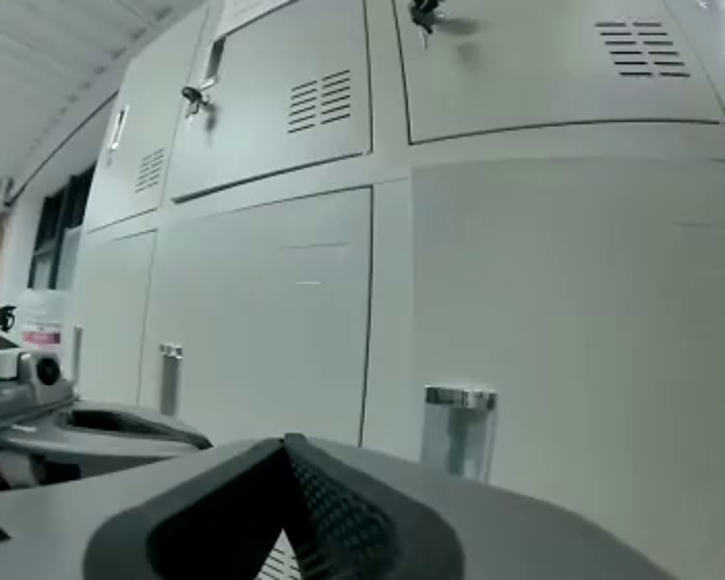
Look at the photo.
Prompt: What's the range from the camera to pixel (x=404, y=59)?
Response: approximately 24.7 cm

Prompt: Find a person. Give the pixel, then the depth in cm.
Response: person not found

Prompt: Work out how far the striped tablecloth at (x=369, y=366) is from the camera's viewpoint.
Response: not found

